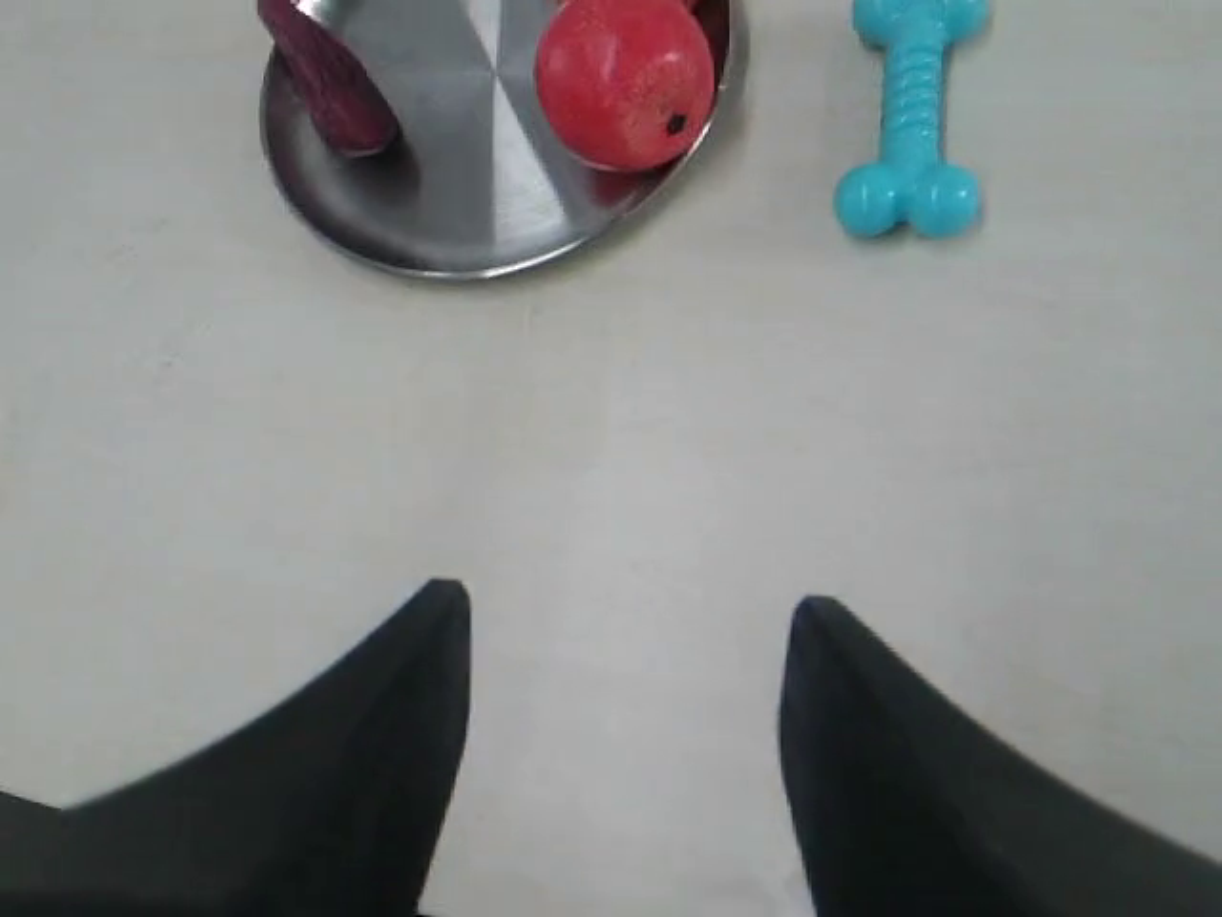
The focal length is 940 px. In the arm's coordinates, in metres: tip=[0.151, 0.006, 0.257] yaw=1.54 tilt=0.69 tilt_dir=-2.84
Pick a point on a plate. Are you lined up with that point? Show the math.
Plate: pixel (461, 213)
Where the gripper would land if lowered vertically: (775, 696)
Offset right in the image ≈ -0.151 m
Offset up in the image ≈ 0.233 m
Image right, in the arm's axes = (cos(yaw), sin(yaw)) = (cos(1.54), sin(1.54)) = (0.031, 1.000)
Image up, in the arm's axes = (-sin(yaw), cos(yaw)) = (-1.000, 0.031)
Move = offset right × image right + offset up × image up = -0.151 × (0.031, 1.000) + 0.233 × (-1.000, 0.031) = (-0.238, -0.144) m
New position = tip + move = (0.151, 0.006) + (-0.238, -0.144) = (-0.087, -0.138) m
Distance to move = √((-0.238)² + (-0.144)²) = 0.278 m
Lined up (within 0.02 m)? 0.278 ≥ 0.02, so no
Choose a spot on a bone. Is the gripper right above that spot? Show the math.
Bone: pixel (915, 115)
Where the gripper would land if lowered vertically: (775, 696)
Offset right in the image ≈ 0.069 m
Offset up in the image ≈ 0.246 m
Image right, in the arm's axes = (cos(yaw), sin(yaw)) = (cos(1.54), sin(1.54)) = (0.031, 1.000)
Image up, in the arm's axes = (-sin(yaw), cos(yaw)) = (-1.000, 0.031)
Move = offset right × image right + offset up × image up = 0.069 × (0.031, 1.000) + 0.246 × (-1.000, 0.031) = (-0.244, 0.077) m
New position = tip + move = (0.151, 0.006) + (-0.244, 0.077) = (-0.093, 0.083) m
Distance to move = √((-0.244)² + 0.077²) = 0.256 m
Lined up (within 0.02 m)? 0.256 ≥ 0.02, so no
